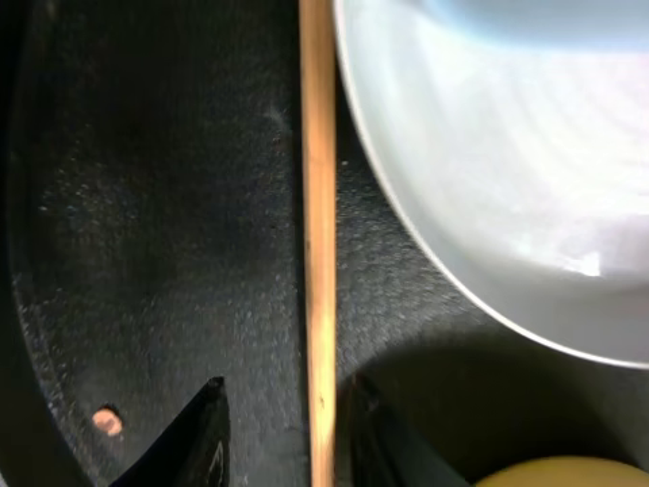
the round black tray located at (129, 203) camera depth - 110 mm
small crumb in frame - Yes
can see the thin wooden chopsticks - Yes
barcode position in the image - Not in the image
